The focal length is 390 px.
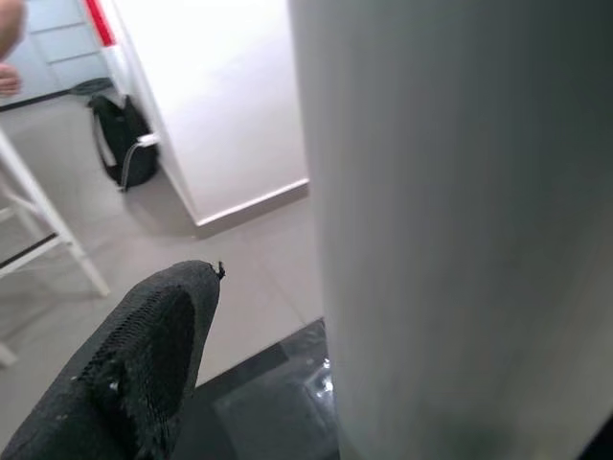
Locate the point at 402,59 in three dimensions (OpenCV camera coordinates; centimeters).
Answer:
(1.0, -1.9, 4.3)

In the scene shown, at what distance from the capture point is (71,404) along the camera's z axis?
0.199ft

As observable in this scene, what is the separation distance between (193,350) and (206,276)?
0.078ft

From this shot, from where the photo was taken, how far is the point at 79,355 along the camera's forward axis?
7.0 cm

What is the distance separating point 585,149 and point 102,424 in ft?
0.25

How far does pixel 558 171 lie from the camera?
1.74 inches

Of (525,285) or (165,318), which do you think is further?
(165,318)

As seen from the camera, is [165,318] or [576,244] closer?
[576,244]

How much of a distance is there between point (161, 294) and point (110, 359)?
0.55 inches

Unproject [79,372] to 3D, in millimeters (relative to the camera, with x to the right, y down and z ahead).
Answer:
(-38, 24, 64)

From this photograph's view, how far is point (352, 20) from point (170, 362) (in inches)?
2.51

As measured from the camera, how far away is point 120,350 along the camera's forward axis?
0.07 metres

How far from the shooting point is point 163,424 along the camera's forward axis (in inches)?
2.51

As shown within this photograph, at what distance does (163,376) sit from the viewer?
70 millimetres

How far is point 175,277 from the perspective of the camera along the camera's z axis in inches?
3.36

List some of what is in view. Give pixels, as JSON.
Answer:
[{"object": "white wall", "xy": [211, 86]}, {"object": "black bag", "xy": [125, 144]}, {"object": "grey tiled floor", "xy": [144, 258]}]

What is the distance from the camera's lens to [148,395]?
65mm
